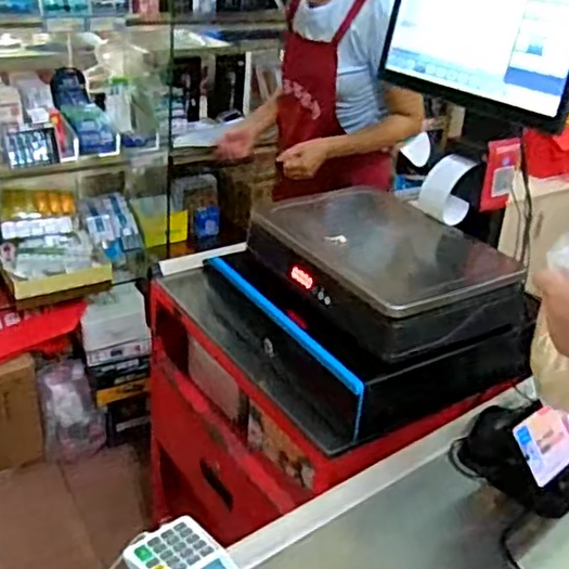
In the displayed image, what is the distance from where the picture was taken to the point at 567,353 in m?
0.668

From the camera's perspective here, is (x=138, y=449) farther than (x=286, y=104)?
Yes

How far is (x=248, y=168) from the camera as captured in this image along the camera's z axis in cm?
210.3

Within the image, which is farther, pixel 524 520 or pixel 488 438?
pixel 488 438

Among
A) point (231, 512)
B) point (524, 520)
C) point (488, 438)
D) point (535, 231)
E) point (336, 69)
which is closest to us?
point (524, 520)

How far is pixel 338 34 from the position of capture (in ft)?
4.529

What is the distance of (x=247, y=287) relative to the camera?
1054 millimetres

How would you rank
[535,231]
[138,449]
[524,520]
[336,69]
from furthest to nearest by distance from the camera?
1. [535,231]
2. [138,449]
3. [336,69]
4. [524,520]

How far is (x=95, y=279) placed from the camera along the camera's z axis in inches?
67.95

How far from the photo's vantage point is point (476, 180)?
107.5cm

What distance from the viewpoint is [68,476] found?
1814 millimetres

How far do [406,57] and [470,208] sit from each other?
0.871 ft

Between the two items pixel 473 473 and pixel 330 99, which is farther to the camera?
pixel 330 99

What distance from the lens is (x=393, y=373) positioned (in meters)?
0.915

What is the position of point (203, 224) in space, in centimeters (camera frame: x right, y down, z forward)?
(-24.5, -18.2, 201.9)

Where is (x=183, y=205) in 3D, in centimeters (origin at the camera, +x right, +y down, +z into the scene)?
(-30.0, -23.7, 198.9)

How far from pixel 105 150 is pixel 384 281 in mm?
770

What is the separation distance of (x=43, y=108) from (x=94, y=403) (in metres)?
0.790

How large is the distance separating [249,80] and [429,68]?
3.440ft

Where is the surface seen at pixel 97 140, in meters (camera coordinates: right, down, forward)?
(-0.470, -0.362, 1.653)

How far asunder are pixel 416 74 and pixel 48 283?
106.8cm

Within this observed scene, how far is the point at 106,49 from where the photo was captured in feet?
6.195

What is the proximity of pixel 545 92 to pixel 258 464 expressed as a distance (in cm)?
72.0
